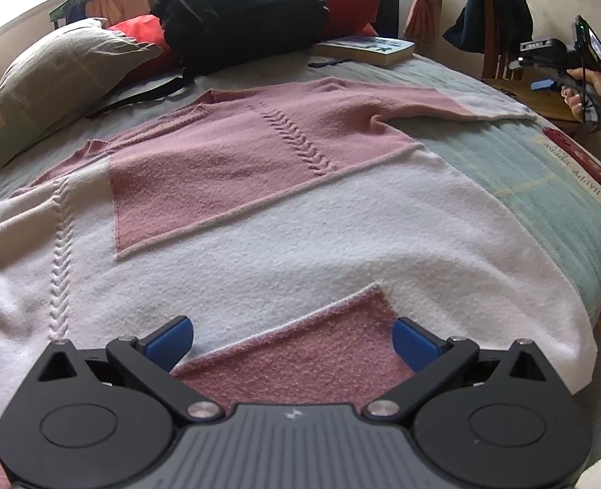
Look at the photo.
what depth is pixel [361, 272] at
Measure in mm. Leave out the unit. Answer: 174
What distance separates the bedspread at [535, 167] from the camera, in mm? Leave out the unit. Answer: 289
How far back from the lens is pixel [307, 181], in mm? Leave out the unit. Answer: 236
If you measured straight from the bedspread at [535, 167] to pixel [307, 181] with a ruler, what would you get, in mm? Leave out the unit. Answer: 295
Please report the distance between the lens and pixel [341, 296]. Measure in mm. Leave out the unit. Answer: 165
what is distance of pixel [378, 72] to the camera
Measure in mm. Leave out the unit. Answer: 521
